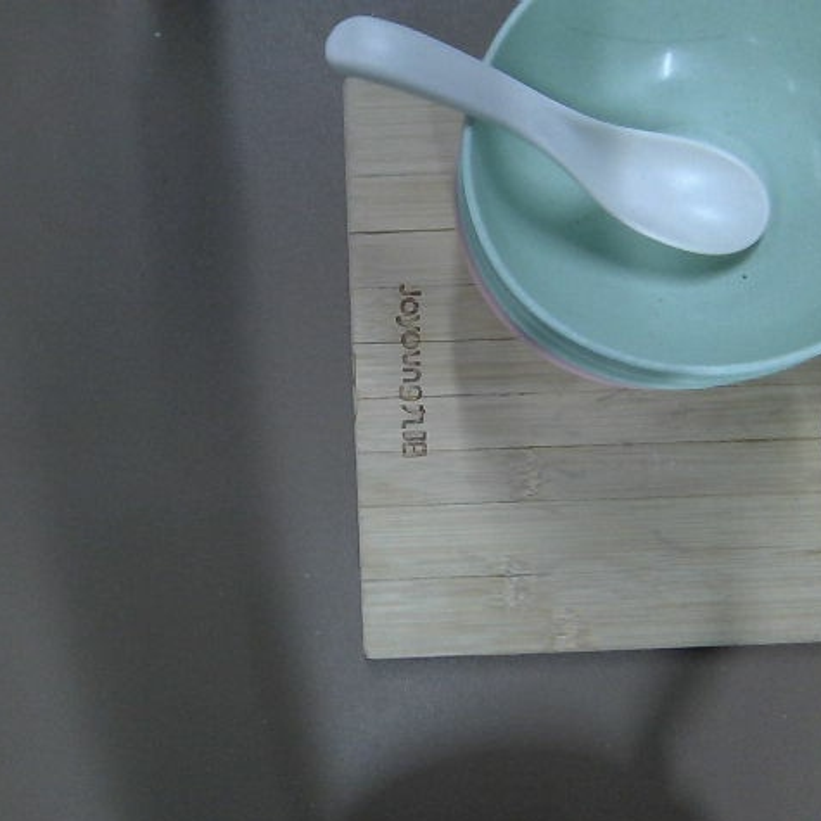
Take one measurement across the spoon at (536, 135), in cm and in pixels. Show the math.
Actual size ≈ 15.3 cm
Edge pixels: (327, 54), (767, 225)
Apparent size = √((767 - 327)² + (225 - 54)²) = 472 px
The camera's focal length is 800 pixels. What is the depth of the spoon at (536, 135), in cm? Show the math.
Depth = focal length × actual size / apparent size = 800 × 15.3 / 472 = 25.9 cm
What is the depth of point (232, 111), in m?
0.336
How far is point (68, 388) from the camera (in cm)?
34.2
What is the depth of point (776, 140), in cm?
26.4
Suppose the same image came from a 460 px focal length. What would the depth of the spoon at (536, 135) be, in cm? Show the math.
Depth = focal length × actual size / apparent size = 460 × 15.3 / 472 = 14.9 cm
